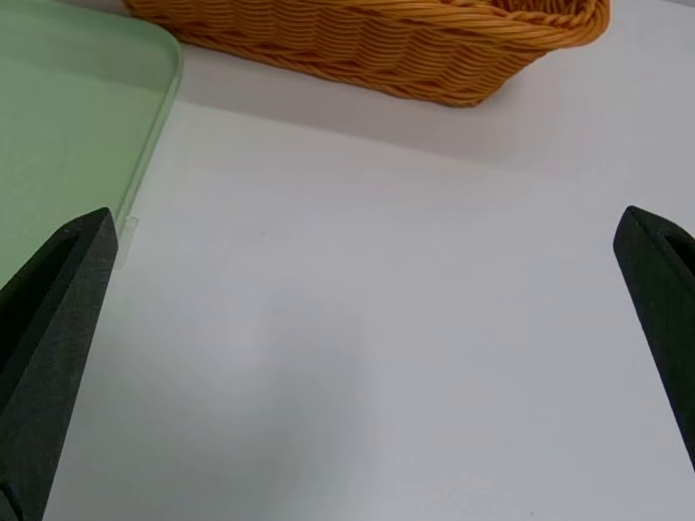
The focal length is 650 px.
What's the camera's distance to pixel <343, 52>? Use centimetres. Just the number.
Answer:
36.9
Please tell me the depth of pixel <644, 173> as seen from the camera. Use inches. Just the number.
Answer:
15.9
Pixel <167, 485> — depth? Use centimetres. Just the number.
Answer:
25.8
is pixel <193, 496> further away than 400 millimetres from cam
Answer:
No.
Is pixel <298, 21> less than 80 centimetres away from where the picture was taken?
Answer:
Yes.
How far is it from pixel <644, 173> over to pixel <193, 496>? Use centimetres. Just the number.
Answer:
31.7
